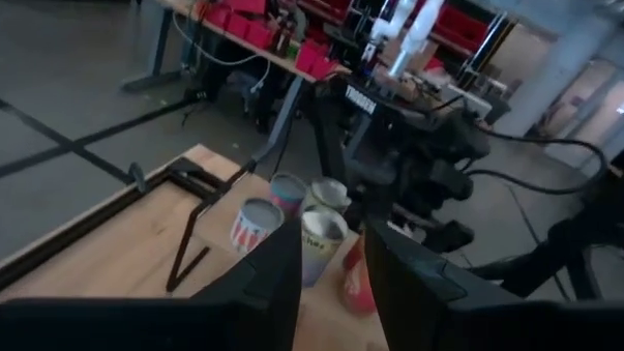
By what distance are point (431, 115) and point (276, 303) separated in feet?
1.665

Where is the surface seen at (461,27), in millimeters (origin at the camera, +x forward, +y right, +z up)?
(3704, 1640, 1629)

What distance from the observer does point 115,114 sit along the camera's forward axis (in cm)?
230.0

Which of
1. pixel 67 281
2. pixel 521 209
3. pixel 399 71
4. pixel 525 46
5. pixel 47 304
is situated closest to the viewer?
pixel 47 304

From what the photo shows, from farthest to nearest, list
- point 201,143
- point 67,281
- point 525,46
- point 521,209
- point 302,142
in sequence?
point 525,46, point 521,209, point 302,142, point 201,143, point 67,281

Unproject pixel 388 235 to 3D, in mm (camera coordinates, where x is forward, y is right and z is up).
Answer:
(91, 21, -16)

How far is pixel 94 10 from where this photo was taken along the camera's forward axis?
11.797 ft

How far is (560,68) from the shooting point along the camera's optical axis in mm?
4629

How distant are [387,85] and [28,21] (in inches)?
121.40

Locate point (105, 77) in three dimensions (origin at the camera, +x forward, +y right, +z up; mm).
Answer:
(2630, -1648, 782)

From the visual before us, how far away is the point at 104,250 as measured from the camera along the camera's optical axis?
550mm

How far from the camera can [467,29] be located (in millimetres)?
3693

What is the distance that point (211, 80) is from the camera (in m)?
2.807

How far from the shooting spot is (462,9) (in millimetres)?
3730

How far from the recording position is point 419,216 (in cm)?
47.2

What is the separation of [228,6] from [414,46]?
46.75 inches

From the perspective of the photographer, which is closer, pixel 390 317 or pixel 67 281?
pixel 390 317

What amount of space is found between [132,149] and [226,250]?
1931mm

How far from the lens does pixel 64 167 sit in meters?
1.753

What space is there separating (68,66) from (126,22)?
1.480 m

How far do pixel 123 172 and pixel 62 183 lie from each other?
12.05 inches

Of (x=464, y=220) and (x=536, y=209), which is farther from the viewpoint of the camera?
(x=536, y=209)

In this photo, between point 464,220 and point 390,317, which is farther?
point 464,220
